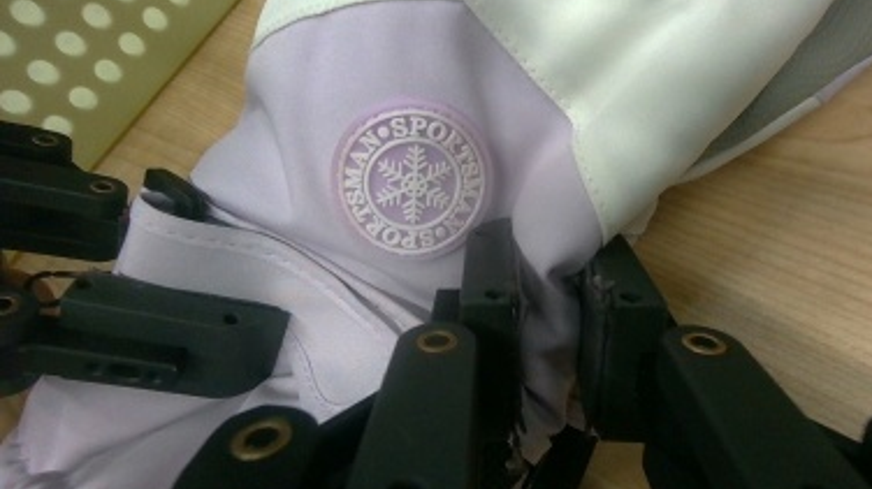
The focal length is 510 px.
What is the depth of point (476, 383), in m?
0.062
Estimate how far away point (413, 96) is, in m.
0.084
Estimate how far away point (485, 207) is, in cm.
9.5
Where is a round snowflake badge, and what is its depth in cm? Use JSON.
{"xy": [413, 179], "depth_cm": 8.9}
